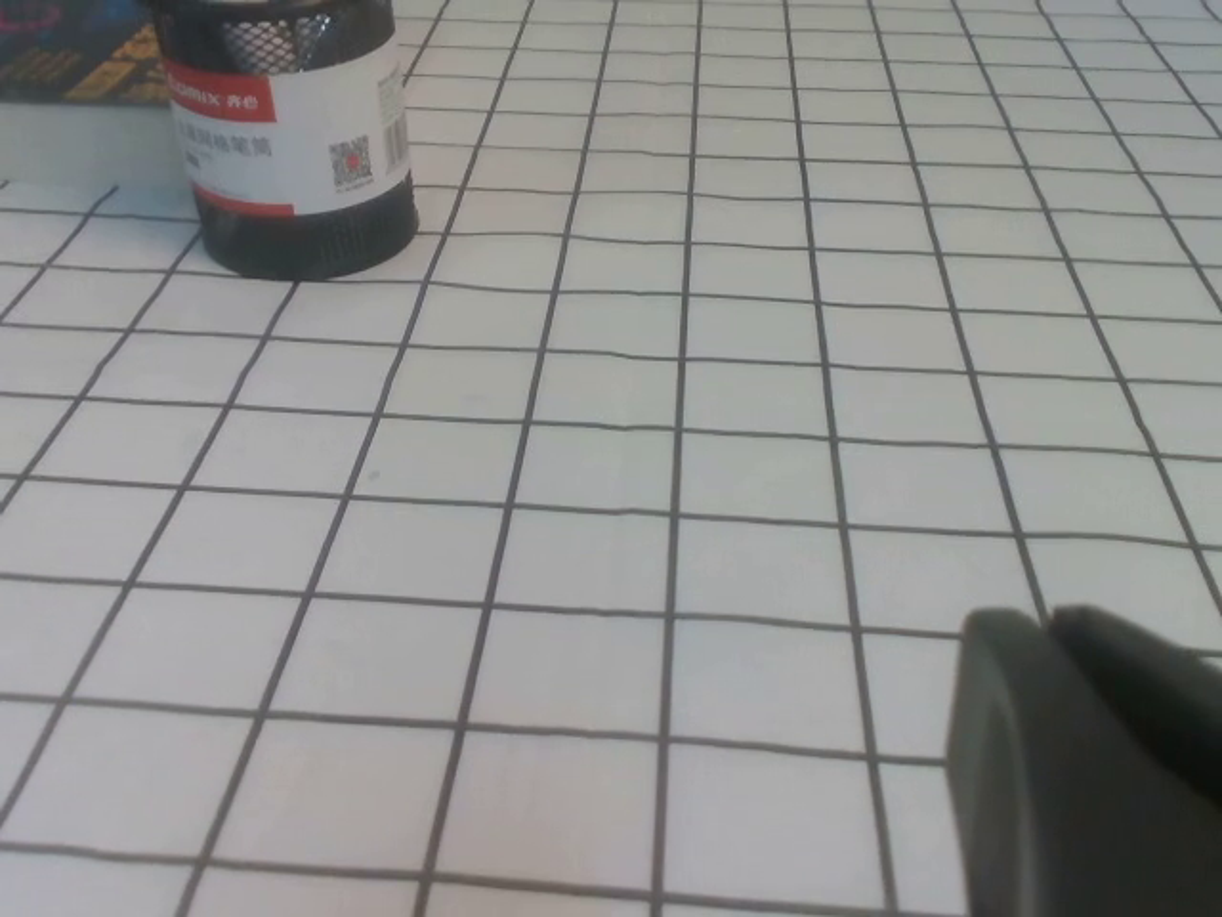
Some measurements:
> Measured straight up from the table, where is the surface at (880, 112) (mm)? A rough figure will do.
0 mm.
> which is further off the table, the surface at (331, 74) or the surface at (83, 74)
The surface at (331, 74).
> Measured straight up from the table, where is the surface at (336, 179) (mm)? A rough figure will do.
38 mm.
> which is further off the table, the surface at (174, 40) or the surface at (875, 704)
The surface at (174, 40).
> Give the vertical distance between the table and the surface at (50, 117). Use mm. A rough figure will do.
31 mm.
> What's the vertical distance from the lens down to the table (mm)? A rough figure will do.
220 mm.
